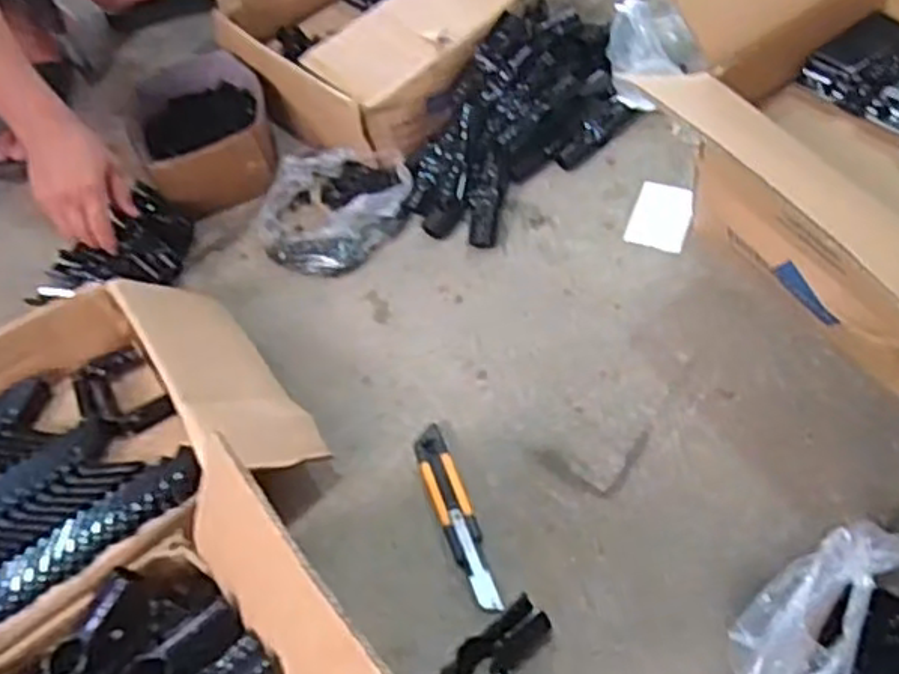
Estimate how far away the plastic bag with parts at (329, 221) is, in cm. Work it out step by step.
Opposite edges: (258, 216), (408, 216)
True size across the line of sight ~ 18.4 cm
Size in the image = 408 - 258 = 150 px
Focal length ~ 870 px
Distance = focal length * true size / size in the image = 870 * 18.4 / 150 = 106.7 cm
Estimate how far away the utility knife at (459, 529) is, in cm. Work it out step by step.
Opposite edges: (421, 431), (496, 614)
True size across the line of sight ~ 18.7 cm
Size in the image = sqrt((496 - 421)**2 + (614 - 431)**2) = 198 px
Distance = focal length * true size / size in the image = 870 * 18.7 / 198 = 82.2 cm
